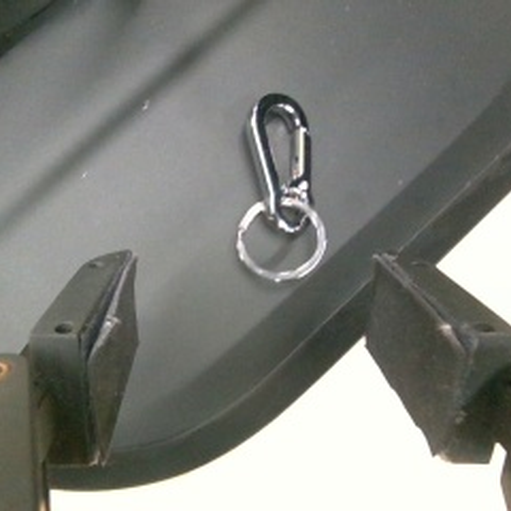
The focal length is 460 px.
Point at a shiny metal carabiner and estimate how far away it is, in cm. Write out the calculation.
Pixel: (275, 105)
Opposite edges: (277, 94), (282, 228)
Apparent span = sqrt((282 - 277)**2 + (228 - 94)**2) = 134 px
Physical span ~ 4.9 cm
Depth = focal length * physical span / apparent span = 460 * 4.9 / 134 = 16.8 cm
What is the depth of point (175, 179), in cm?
16.3
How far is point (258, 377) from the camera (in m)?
0.162
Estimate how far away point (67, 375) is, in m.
0.071
